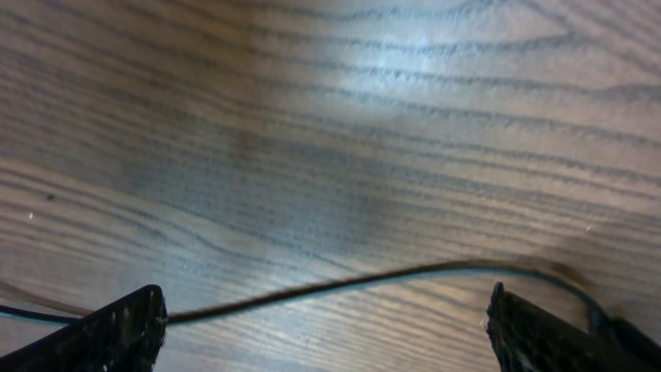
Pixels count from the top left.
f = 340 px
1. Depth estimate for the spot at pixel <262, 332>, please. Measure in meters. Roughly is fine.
0.17 m.
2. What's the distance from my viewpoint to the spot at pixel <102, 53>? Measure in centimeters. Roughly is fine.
11 cm.
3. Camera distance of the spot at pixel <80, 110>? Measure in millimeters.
119 mm.
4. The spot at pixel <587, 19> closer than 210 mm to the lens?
Yep.
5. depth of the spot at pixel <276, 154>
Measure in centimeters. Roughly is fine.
13 cm.
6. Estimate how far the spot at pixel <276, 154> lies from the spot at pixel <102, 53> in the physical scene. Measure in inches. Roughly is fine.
3 in.
